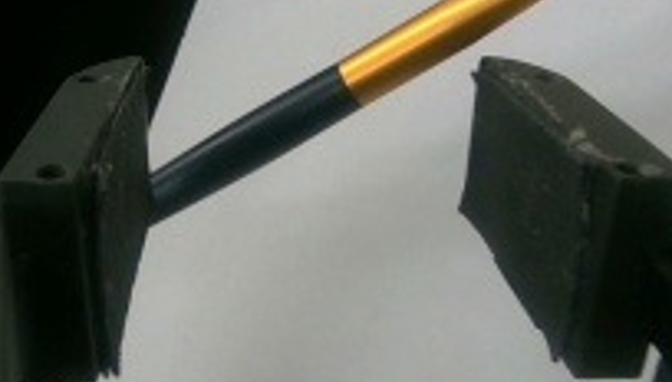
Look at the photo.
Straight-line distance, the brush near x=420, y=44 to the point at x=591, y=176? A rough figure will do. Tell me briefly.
Somewhere around 3 centimetres.

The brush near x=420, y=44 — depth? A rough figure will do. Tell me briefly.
10 centimetres from the camera.

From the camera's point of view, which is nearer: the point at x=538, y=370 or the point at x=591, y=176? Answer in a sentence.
That would be the point at x=591, y=176.

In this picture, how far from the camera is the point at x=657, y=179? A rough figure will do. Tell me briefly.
Maybe 8 centimetres.

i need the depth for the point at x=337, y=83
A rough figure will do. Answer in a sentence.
The depth is 10 centimetres.

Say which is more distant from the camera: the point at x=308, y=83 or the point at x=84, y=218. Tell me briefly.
Probably the point at x=308, y=83.

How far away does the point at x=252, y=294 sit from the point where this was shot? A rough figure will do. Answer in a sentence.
It's roughly 32 centimetres from the lens.

